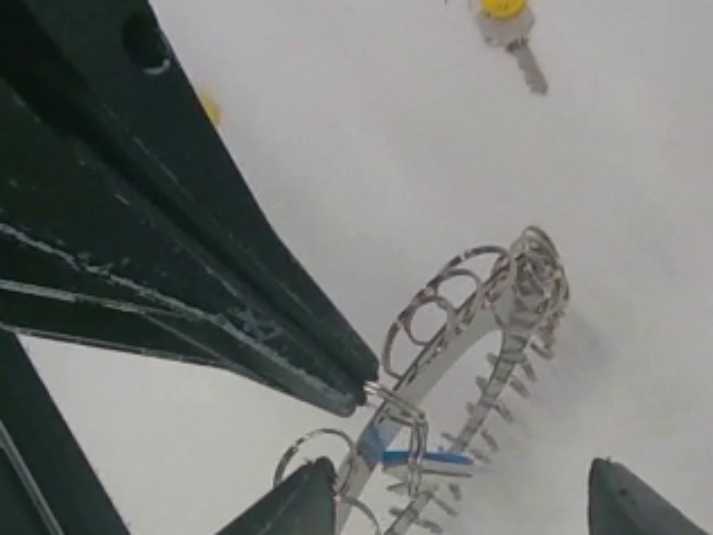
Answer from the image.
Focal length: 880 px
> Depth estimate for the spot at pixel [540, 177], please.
0.403 meters.
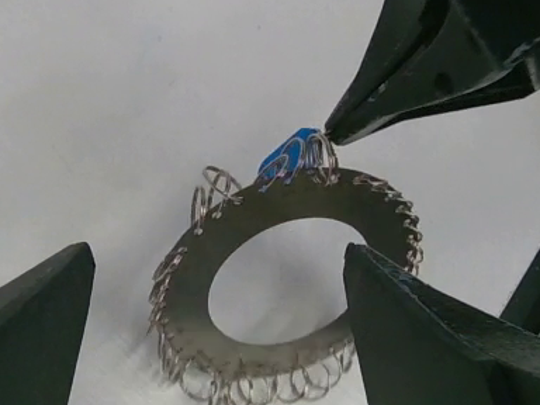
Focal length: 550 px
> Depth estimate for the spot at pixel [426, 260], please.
0.379 meters.
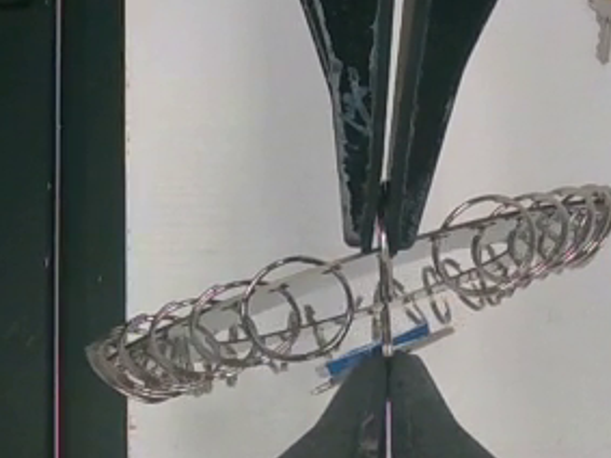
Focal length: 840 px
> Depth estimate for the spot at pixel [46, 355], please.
0.435 meters.
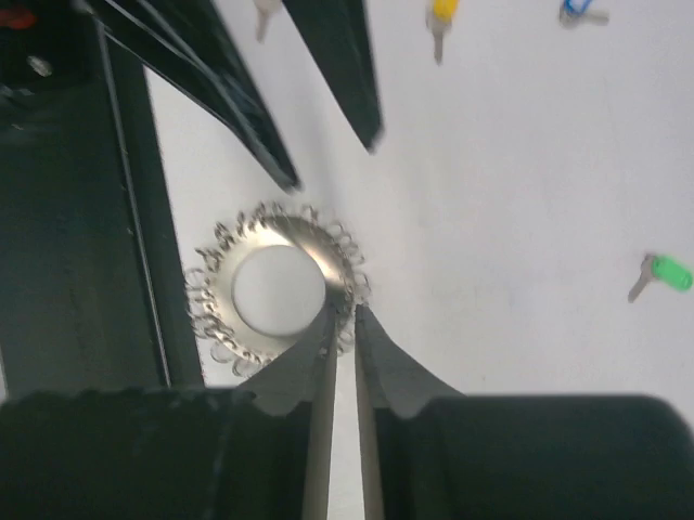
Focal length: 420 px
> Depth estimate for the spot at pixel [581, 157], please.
0.423 meters.
